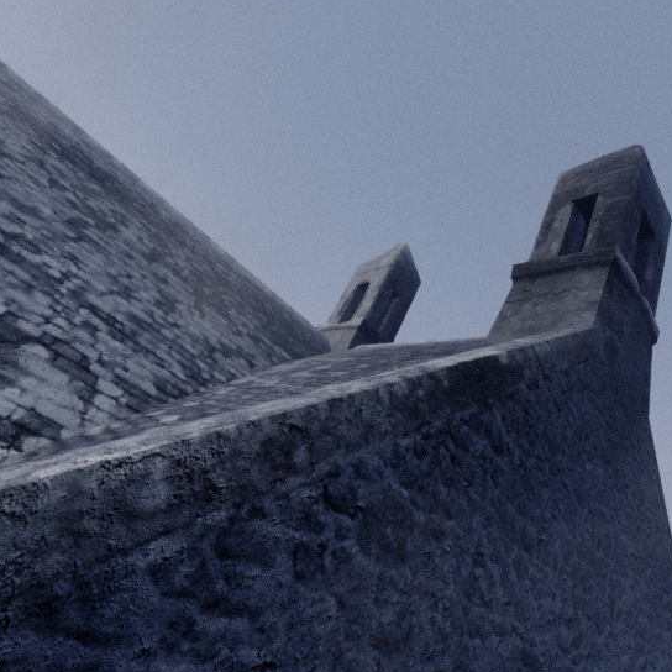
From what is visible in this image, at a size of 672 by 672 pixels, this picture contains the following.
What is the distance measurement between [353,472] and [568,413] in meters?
2.82

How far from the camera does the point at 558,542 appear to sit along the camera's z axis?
364 cm

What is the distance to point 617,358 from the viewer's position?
475 centimetres

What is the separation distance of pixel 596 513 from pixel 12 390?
220 inches

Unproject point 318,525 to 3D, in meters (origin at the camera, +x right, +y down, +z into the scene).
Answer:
(-0.09, 0.92, 1.91)

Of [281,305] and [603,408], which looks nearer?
[603,408]

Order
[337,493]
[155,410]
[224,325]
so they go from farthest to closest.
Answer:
[224,325] > [155,410] > [337,493]

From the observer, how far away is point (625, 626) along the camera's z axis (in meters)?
4.39

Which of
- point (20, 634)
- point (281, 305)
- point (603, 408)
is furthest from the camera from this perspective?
point (281, 305)

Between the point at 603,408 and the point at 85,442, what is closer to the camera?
the point at 85,442

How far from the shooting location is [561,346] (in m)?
3.92

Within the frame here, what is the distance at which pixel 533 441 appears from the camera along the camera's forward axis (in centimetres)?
337

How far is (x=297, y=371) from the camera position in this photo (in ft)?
18.2

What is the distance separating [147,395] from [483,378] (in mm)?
3300

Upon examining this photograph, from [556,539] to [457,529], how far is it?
5.39 ft

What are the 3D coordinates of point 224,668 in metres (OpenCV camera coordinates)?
(-0.46, 1.36, 1.59)

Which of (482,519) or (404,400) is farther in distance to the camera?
(482,519)

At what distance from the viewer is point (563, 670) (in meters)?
3.63

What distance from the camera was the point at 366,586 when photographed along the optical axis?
2097 mm

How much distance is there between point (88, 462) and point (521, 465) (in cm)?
308

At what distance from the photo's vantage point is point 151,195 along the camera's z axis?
7811mm

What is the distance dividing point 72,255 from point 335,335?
6429mm

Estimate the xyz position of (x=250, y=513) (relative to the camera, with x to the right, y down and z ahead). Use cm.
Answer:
(-37, 76, 168)
